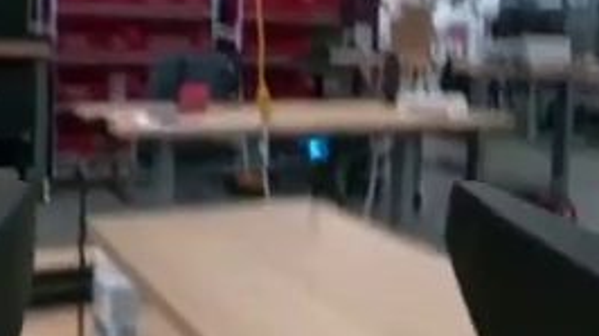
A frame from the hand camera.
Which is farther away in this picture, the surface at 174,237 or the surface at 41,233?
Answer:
My answer is the surface at 41,233.
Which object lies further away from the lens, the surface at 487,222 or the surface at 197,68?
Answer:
The surface at 197,68 is the more distant one.
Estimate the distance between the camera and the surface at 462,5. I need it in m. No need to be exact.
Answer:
Looks like 3.4 m.
